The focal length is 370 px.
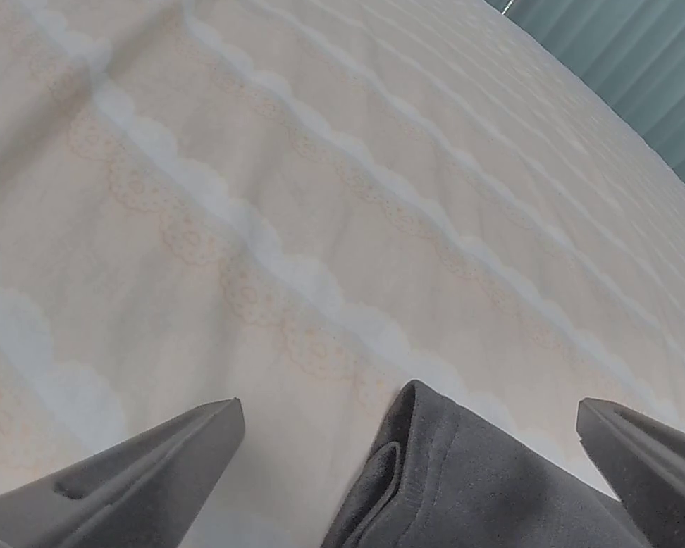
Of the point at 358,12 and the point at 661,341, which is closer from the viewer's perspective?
the point at 661,341

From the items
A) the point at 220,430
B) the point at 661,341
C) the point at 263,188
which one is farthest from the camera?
the point at 661,341

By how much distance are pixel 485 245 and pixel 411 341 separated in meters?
0.08

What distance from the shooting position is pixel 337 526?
9.1 centimetres

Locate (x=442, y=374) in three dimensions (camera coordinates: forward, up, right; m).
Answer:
(0.131, -0.038, 0.036)

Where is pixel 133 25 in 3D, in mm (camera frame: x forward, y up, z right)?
(151, 121, -112)

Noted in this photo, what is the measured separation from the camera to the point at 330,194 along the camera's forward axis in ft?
0.51

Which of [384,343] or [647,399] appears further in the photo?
[647,399]

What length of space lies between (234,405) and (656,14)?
5.454 feet

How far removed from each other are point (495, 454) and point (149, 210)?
14.0cm

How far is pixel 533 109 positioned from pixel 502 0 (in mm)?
1197

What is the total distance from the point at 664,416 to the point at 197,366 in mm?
256

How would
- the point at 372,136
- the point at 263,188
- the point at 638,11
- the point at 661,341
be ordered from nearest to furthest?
the point at 263,188
the point at 372,136
the point at 661,341
the point at 638,11

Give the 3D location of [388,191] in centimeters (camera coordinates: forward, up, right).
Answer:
(17.1, 3.9, 2.1)

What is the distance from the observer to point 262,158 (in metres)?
0.15

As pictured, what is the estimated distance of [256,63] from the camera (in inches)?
7.07

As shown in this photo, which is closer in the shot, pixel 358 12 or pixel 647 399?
pixel 647 399

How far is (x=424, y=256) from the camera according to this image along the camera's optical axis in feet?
0.52

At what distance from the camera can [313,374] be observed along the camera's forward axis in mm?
114

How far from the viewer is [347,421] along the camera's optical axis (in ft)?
0.36

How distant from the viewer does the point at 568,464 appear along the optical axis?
12.9cm

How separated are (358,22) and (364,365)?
292 mm

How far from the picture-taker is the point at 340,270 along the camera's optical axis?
13.8 cm
